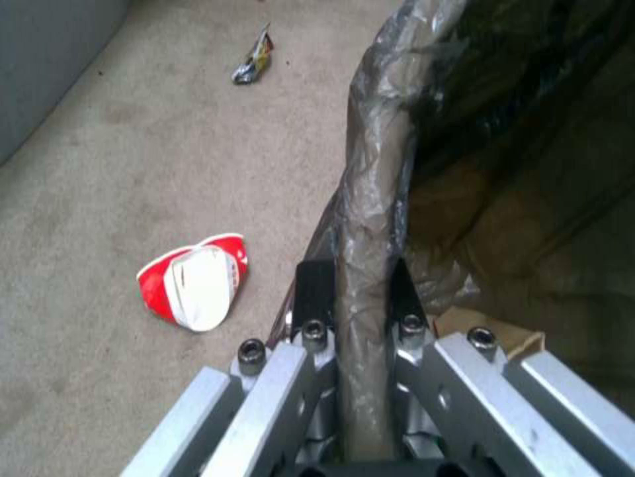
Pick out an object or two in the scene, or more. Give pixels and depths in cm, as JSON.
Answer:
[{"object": "dark wrapper", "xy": [253, 55], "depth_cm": 87.7}]

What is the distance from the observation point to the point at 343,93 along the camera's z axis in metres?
0.857

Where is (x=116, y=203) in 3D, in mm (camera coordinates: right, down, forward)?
(-357, -49, 578)

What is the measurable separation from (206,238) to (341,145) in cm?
33.5

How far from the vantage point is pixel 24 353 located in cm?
42.1

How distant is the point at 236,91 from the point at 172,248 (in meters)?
0.407

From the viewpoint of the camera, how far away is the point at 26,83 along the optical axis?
63.9 cm

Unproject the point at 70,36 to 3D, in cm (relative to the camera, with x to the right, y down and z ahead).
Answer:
(-56.9, -34.9, 74.8)

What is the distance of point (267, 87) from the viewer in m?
0.844

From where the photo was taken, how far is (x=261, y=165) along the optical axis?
0.669 m

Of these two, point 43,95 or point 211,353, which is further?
point 43,95

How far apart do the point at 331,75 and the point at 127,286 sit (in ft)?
2.143

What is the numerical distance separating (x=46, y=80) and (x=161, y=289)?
1.698ft

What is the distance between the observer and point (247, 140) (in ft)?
2.342

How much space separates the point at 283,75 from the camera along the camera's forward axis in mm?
881

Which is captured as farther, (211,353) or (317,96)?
(317,96)

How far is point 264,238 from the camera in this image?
22.35 inches

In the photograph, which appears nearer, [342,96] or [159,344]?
[159,344]
